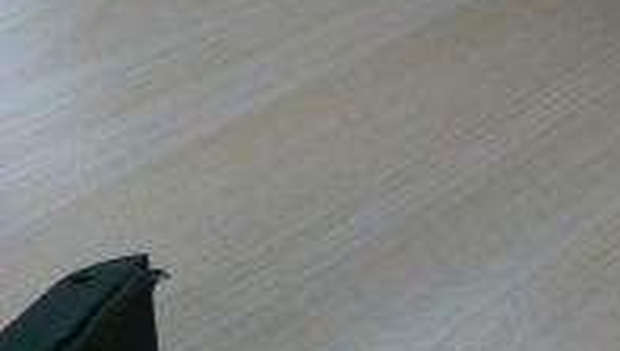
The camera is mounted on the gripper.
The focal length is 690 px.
the point at <352, 314> camera distance (cm):
13
less depth (the point at <390, 109> vs the point at <55, 11>):
point at <390, 109>
the point at <460, 181> depth (from camera) (cm):
16
the point at <558, 270> camera depth (cm):
14
